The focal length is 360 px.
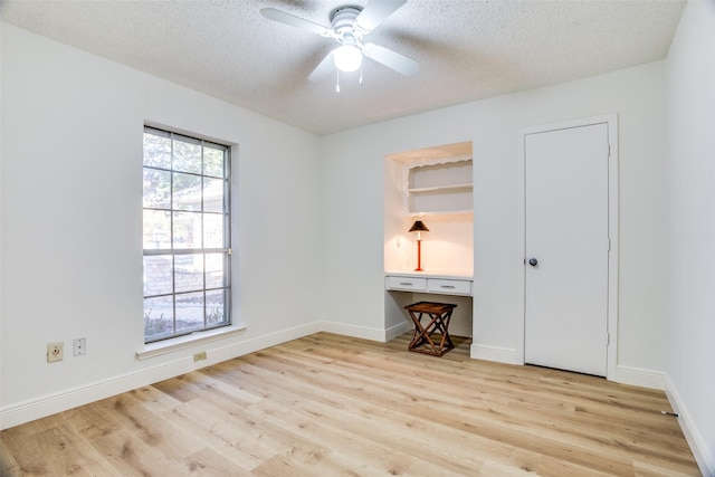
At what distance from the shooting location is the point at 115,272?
2566 mm

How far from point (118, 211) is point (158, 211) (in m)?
0.35

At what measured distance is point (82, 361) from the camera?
2.40 metres

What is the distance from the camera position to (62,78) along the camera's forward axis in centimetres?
234

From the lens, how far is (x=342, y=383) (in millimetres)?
2754

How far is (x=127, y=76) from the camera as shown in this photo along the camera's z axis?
2.64m

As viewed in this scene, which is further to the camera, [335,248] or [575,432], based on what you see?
[335,248]

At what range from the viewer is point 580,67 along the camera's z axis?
2676mm

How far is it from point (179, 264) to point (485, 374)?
2.70m

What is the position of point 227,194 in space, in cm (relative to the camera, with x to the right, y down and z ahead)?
(-126, -42, 349)

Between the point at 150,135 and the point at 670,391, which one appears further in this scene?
the point at 150,135

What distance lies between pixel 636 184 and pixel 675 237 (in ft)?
1.86

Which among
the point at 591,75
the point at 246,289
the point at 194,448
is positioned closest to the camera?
the point at 194,448

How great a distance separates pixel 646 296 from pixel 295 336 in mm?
3194

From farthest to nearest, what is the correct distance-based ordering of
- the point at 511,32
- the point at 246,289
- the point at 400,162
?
the point at 400,162 → the point at 246,289 → the point at 511,32

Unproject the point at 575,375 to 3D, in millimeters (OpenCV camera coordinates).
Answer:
(1720, 1082, 2838)

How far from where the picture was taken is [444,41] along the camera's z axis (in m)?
2.34

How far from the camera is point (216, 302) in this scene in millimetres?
3404

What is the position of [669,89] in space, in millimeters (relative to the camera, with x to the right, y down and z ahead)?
(2101, -1000, 2424)

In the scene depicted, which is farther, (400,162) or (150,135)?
(400,162)

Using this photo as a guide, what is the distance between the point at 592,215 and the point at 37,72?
395cm

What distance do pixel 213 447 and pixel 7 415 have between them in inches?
50.0

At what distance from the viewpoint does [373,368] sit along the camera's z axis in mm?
3092
